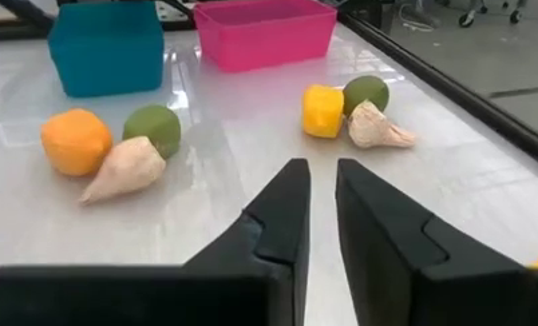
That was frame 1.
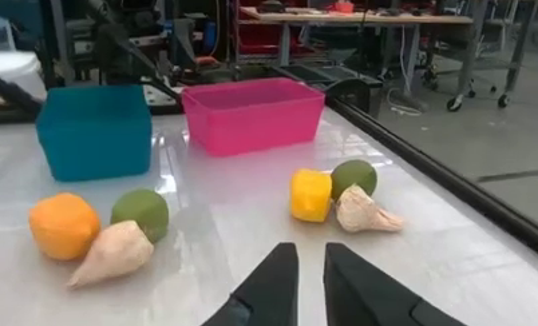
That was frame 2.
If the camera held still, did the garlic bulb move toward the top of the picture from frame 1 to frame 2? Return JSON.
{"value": "no"}

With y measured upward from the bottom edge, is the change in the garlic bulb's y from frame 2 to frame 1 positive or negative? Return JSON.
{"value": "positive"}

